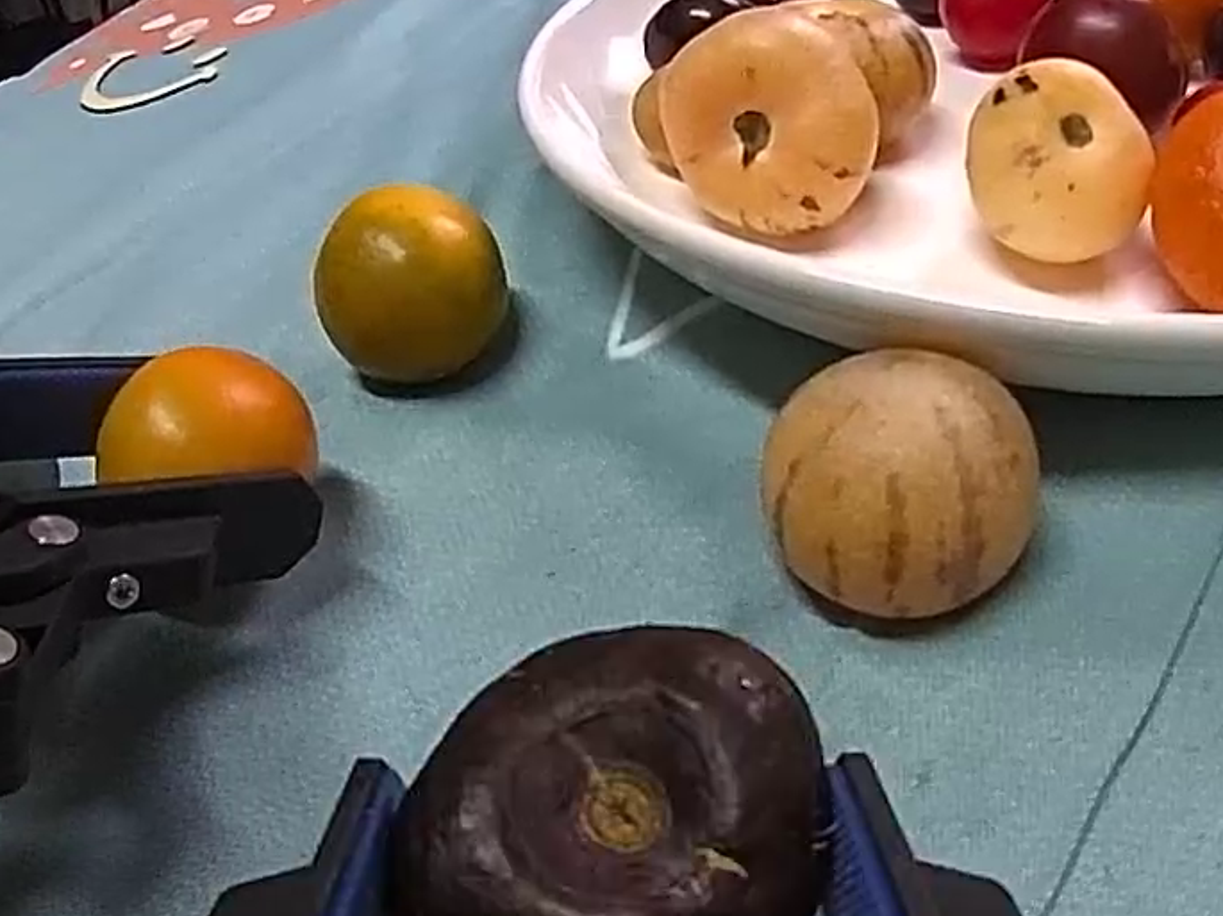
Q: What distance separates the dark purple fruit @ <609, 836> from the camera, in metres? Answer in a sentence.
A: From the lens, the dark purple fruit @ <609, 836> is about 0.107 metres away.
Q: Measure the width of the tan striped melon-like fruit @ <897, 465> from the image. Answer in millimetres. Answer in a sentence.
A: Edge to edge, the tan striped melon-like fruit @ <897, 465> spans 40 millimetres.
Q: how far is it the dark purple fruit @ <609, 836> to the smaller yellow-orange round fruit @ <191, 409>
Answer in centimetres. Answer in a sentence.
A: The dark purple fruit @ <609, 836> and the smaller yellow-orange round fruit @ <191, 409> sit about 10.1 centimetres from each other.
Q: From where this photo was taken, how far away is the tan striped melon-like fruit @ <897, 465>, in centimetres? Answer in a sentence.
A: The distance between the lens and the tan striped melon-like fruit @ <897, 465> is 14.4 centimetres.
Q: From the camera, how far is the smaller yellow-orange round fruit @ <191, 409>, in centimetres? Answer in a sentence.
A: The smaller yellow-orange round fruit @ <191, 409> lies at roughly 16.4 centimetres from the camera.
